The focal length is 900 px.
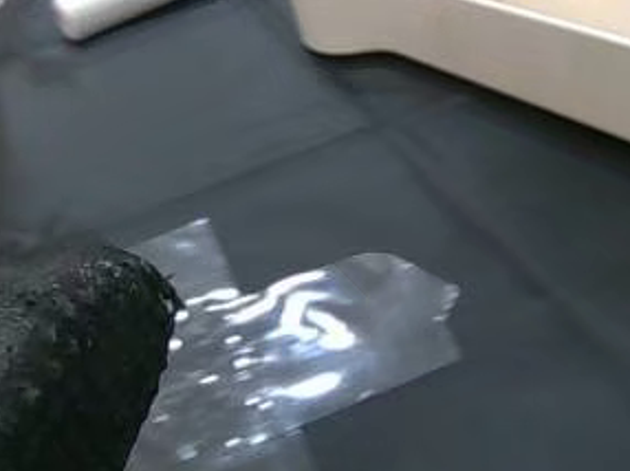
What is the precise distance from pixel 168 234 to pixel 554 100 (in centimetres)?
14.0

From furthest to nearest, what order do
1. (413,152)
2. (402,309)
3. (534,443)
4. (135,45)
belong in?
(135,45) > (413,152) > (402,309) > (534,443)

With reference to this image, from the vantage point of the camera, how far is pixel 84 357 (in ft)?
0.262

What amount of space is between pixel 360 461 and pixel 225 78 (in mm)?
232

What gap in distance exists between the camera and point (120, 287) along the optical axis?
0.089 metres

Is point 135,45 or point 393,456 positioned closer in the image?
point 393,456

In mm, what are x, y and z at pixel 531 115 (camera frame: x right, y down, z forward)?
(79, -44, 320)

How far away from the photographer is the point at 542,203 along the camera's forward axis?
0.276 metres

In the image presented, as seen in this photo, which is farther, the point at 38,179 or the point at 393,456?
the point at 38,179

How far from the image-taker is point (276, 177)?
323 mm

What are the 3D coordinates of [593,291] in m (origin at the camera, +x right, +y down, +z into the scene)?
(0.076, 0.015, 0.239)

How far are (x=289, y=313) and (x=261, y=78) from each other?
164 millimetres

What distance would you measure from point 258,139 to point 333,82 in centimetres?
4.8

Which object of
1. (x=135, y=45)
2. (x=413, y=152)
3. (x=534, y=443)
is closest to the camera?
(x=534, y=443)

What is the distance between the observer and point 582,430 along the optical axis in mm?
203

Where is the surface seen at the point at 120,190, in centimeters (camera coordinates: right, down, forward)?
(-7.3, -1.7, 34.0)

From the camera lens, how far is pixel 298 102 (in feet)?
1.202

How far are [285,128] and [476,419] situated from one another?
0.559 feet

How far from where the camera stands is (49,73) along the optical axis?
1.479ft

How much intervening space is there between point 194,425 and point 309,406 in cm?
3.0

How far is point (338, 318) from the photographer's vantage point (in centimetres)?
25.3

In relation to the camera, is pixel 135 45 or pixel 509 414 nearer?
pixel 509 414

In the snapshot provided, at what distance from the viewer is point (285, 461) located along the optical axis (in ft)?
0.709
